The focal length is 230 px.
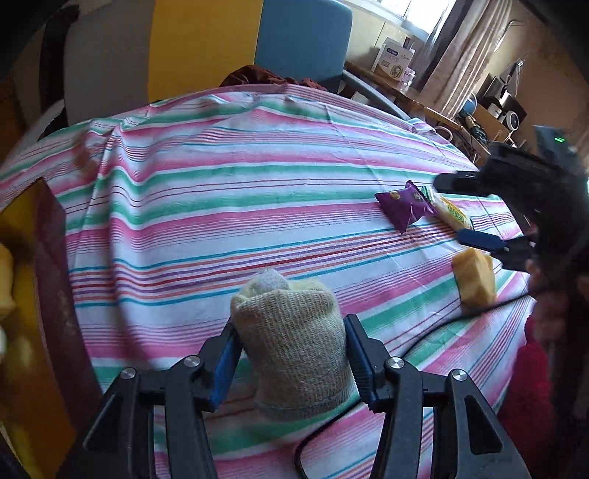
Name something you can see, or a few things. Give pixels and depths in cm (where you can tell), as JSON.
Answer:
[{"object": "dark red wall", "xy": [51, 279]}, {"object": "striped tablecloth", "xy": [221, 191], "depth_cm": 19.9}, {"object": "rolled beige sock", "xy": [290, 339], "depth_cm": 9.2}, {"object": "black cable", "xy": [423, 339]}]

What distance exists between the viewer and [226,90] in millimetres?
319

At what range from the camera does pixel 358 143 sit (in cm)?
32.0

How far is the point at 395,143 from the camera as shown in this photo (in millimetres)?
369

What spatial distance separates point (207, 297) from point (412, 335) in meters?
0.170

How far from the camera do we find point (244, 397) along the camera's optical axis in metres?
0.116

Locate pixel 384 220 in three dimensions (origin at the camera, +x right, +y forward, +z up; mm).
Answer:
(102, 237, 42)

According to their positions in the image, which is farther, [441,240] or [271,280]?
[441,240]

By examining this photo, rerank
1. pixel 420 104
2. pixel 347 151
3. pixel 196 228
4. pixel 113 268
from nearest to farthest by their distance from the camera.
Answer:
pixel 113 268 < pixel 196 228 < pixel 347 151 < pixel 420 104

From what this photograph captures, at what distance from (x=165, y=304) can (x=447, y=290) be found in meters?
0.271

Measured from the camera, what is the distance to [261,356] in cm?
9.1

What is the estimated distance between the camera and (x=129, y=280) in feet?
0.418

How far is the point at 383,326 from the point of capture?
0.552 ft

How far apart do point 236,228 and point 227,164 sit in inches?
3.46

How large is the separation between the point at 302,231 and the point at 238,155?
0.120 m

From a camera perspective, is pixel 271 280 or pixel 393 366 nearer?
pixel 393 366

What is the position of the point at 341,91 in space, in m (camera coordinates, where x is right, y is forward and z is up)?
(0.276, 1.001, 0.938)

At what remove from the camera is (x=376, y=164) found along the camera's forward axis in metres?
0.300
